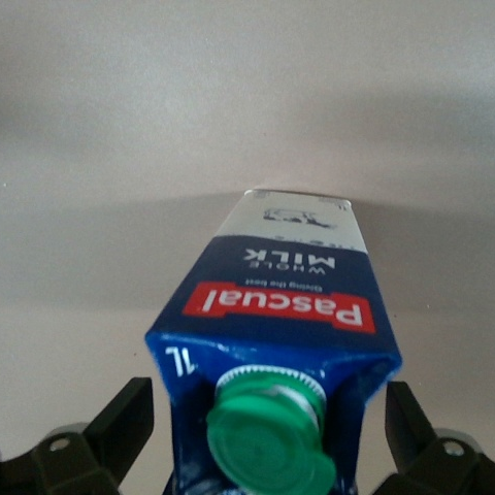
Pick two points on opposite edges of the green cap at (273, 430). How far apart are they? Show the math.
Real span ~ 2.9 cm
Edges: (207, 430), (322, 430)
Apparent span = 322 - 207 = 115 px
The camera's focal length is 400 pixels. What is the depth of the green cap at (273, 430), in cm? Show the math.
Depth = focal length * real span / apparent span = 400 * 2.9 / 115 = 10.1 cm
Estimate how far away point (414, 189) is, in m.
0.277
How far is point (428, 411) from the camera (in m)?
0.343
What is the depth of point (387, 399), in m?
0.146
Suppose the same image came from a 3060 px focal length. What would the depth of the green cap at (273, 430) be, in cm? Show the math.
Depth = focal length * real span / apparent span = 3060 * 2.9 / 115 = 77.2 cm
